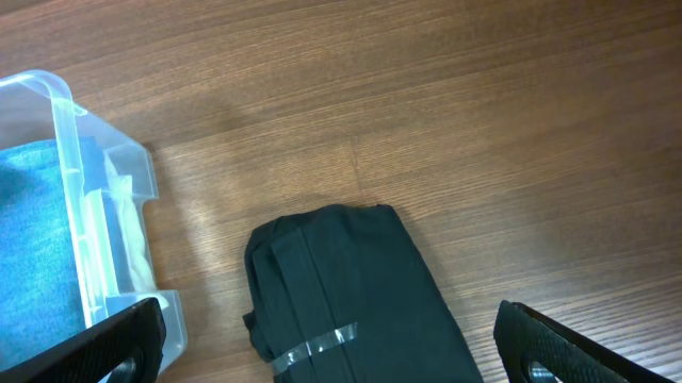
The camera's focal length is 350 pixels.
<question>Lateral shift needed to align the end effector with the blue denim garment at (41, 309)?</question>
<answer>Left: 23.5 cm</answer>
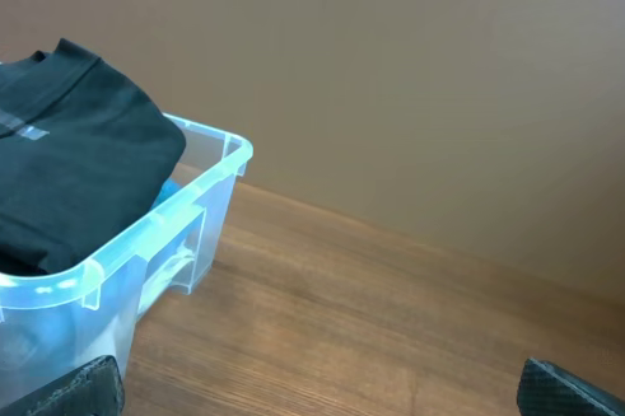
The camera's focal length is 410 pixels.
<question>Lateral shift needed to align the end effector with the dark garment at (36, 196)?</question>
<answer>Left: 16.7 cm</answer>
